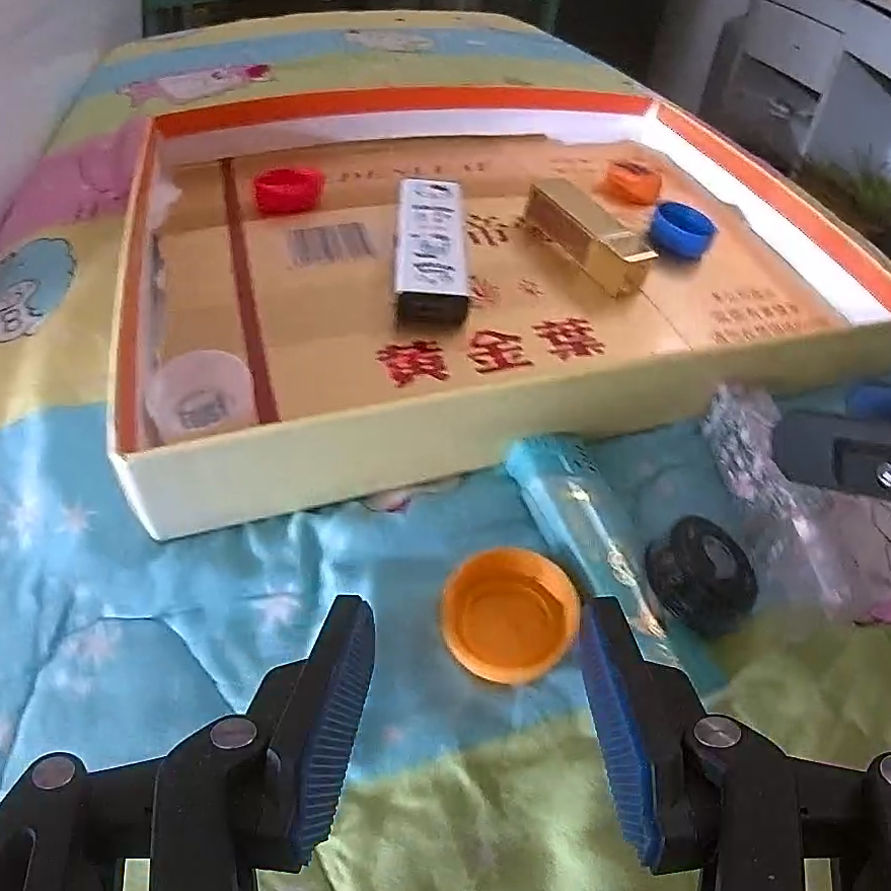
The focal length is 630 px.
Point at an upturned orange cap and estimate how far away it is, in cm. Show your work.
Pixel: (511, 613)
Endpoints: (459, 565), (557, 663)
Apparent span = sqrt((557 - 459)^2 + (663 - 565)^2) = 139 px
True span ≈ 3.1 cm
Distance from the camera = focal length * true span / apparent span = 630 * 3.1 / 139 = 14.1 cm
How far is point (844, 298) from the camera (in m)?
0.26
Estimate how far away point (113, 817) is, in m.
0.06
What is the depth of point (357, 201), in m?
0.25
